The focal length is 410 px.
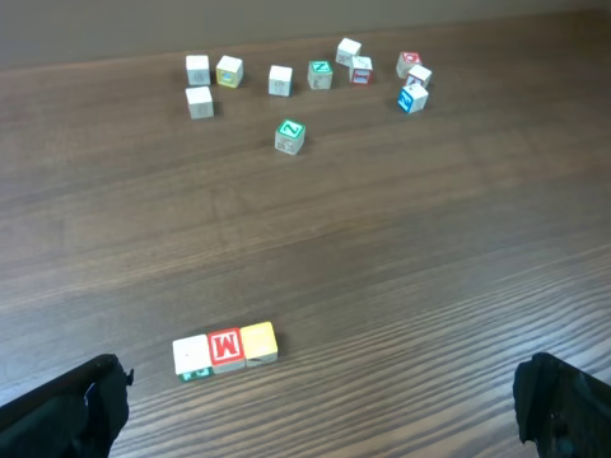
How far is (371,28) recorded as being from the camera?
2.369 feet

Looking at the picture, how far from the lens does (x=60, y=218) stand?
1.518ft

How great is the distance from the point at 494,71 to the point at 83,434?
0.78 metres

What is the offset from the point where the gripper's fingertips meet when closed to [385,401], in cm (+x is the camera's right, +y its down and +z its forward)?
(7.2, 13.0, 29.3)

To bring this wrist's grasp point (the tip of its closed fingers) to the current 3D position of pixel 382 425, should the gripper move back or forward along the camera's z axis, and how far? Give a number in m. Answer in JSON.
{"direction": "forward", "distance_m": 0.282}

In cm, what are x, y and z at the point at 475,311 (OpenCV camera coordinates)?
(18.9, 9.1, 44.7)

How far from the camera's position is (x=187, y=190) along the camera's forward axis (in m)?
0.50

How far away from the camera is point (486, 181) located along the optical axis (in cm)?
55.4

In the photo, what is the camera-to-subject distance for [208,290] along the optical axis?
43.3cm

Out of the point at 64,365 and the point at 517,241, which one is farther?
the point at 517,241

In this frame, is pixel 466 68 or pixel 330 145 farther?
pixel 466 68

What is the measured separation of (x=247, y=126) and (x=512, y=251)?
0.38 meters

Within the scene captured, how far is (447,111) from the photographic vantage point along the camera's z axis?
62.6cm

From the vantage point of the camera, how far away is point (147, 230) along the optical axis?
18.26 inches

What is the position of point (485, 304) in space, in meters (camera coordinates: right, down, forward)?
(0.202, 0.085, 0.452)

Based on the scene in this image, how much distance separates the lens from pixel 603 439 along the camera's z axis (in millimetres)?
68

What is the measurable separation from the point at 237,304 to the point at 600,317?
1.352ft

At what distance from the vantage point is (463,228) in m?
0.51

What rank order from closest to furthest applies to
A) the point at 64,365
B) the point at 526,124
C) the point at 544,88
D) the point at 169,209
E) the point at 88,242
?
the point at 64,365 < the point at 88,242 < the point at 169,209 < the point at 526,124 < the point at 544,88

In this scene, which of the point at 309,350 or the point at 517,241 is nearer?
the point at 309,350

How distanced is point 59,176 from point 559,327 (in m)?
0.60

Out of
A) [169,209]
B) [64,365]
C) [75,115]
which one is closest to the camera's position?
[64,365]

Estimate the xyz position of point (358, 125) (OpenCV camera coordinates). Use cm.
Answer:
(7.6, -14.8, 58.8)

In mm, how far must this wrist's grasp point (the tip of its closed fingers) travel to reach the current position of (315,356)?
324

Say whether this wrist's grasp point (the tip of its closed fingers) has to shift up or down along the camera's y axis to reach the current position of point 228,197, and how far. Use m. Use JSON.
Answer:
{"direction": "up", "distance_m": 0.071}

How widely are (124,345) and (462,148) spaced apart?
494mm
